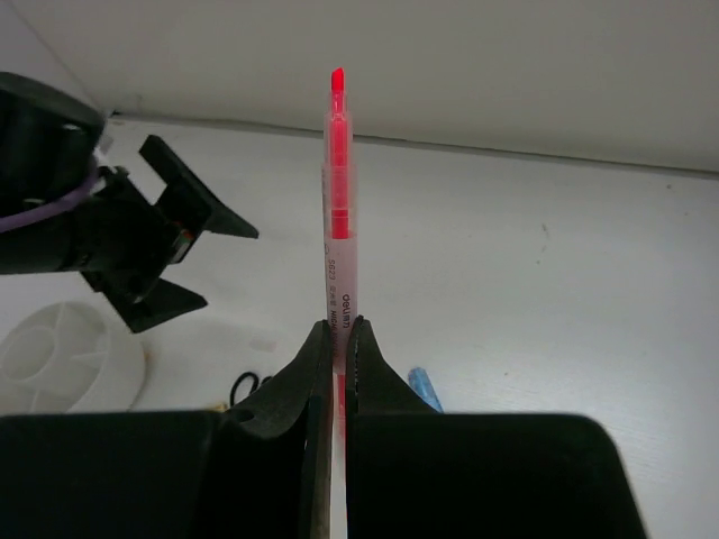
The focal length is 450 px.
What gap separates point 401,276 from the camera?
1.901 ft

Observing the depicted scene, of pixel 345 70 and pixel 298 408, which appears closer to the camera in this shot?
pixel 298 408

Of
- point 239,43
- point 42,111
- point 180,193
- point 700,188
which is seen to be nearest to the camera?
point 42,111

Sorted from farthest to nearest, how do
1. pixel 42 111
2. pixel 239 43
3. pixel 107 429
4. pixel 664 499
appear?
pixel 239 43
pixel 664 499
pixel 42 111
pixel 107 429

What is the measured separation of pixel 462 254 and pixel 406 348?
5.87 inches

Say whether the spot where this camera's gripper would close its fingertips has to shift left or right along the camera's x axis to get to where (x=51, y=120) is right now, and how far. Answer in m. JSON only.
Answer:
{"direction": "left", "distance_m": 0.164}

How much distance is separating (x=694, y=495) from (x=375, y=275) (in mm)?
400

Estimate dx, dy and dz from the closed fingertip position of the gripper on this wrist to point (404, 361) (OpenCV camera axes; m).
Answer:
(0.056, 0.085, 0.373)

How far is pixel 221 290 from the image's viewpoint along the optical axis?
2.002 feet

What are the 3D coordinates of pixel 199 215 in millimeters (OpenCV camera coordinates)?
(-127, -45, 346)

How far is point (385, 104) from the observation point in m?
0.67

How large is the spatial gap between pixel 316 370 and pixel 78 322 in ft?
1.77

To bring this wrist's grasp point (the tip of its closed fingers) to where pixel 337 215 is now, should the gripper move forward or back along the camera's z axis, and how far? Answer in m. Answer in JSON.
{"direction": "back", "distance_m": 0.020}

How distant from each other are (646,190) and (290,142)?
21.07 inches

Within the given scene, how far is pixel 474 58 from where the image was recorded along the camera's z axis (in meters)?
0.56

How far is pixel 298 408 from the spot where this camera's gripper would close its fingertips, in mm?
72

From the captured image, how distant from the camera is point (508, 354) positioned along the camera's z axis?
50.8 centimetres

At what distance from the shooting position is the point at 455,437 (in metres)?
0.03

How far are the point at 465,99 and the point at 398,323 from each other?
328 millimetres

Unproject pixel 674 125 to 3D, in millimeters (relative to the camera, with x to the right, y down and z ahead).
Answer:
(397, -187, 557)

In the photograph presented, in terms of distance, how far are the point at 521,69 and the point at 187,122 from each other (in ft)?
1.90

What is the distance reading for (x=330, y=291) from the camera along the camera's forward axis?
13.8 cm

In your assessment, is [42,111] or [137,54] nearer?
[42,111]

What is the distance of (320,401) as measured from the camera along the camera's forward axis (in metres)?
0.08

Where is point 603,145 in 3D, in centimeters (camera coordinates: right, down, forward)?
(33.7, -17.7, 61.3)

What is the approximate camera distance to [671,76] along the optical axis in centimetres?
50.8

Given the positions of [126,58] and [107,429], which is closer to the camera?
[107,429]
